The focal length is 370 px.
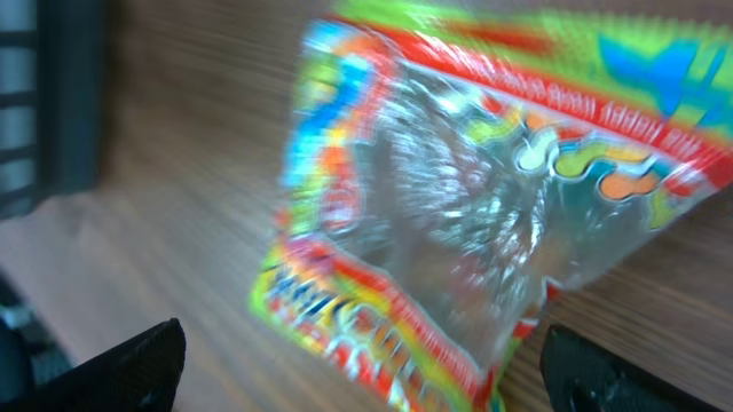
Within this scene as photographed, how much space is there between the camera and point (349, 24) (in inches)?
4.48

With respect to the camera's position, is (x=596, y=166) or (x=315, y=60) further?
(x=315, y=60)

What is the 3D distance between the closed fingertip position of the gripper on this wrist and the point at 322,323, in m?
0.053

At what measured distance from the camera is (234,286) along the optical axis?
222 mm

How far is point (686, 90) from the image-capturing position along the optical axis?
0.253 feet

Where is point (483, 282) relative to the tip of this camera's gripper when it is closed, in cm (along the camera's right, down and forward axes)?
(3.3, -1.4, 0.5)

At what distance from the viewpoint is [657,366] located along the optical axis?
0.118 meters

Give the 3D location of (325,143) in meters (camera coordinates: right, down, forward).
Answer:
(-0.012, -0.020, 0.125)

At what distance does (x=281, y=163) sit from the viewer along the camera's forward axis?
18.7 cm

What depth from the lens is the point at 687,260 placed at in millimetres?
110

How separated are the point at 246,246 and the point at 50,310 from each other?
32.9 cm

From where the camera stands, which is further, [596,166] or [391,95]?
[391,95]

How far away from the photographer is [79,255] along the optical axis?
13.00 inches

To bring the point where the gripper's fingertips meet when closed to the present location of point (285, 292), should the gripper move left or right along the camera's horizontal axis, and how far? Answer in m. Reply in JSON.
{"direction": "left", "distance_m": 0.032}

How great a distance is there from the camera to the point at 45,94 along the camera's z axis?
24.2 cm

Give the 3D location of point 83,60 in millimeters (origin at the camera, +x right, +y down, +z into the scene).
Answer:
(-193, -100, 253)

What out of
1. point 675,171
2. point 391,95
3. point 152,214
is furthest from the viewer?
point 152,214

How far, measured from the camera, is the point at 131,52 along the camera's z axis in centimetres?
24.1

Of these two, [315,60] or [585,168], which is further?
[315,60]

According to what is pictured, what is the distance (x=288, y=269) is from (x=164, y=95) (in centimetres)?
15.5

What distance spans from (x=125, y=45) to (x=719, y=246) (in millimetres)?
316

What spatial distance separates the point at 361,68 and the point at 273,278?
95 mm

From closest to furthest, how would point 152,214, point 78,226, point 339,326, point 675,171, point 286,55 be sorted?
point 675,171, point 339,326, point 286,55, point 152,214, point 78,226

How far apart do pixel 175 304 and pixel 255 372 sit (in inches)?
3.21

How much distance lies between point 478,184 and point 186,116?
7.49 inches

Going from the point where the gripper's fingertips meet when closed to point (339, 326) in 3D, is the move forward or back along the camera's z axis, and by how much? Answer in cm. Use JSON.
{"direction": "forward", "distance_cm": 4.4}

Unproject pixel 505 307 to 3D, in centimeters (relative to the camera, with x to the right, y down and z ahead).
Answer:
(3.7, 2.7, 9.7)
